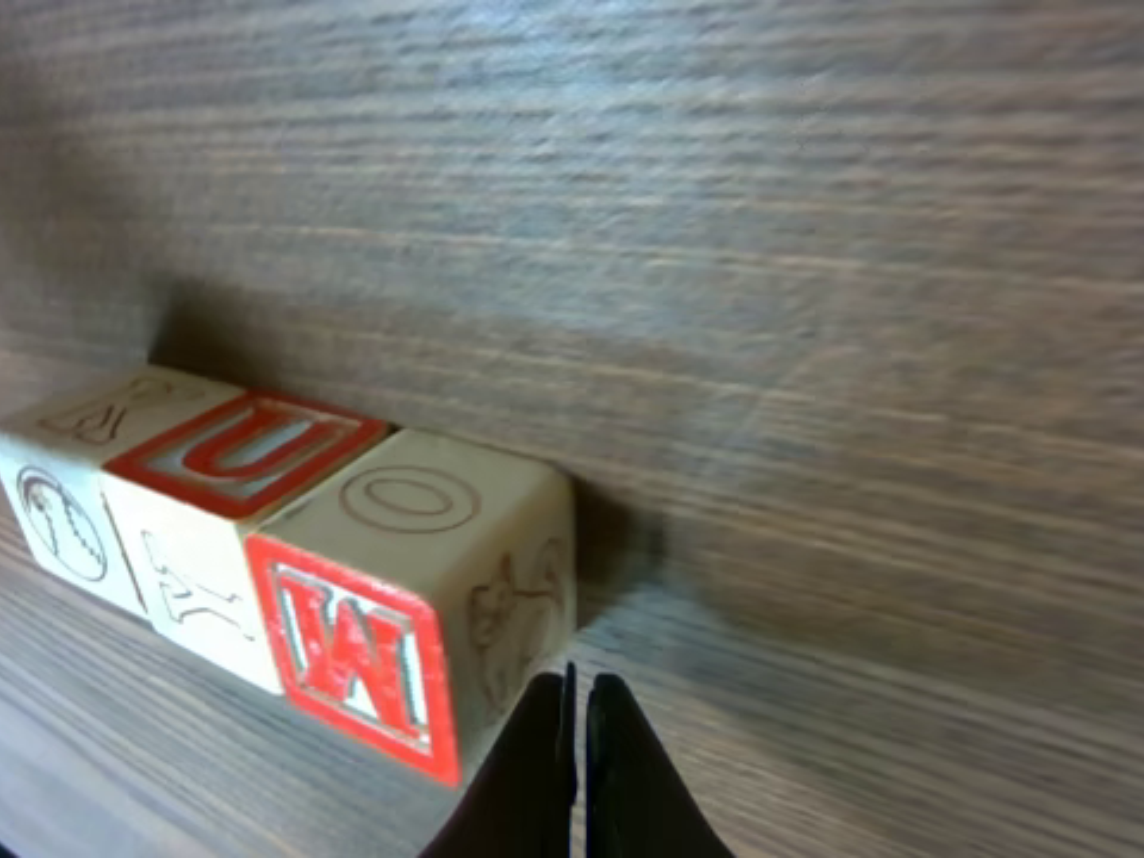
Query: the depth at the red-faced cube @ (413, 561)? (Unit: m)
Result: ~0.088 meters
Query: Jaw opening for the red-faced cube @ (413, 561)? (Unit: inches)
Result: ~1.6 inches
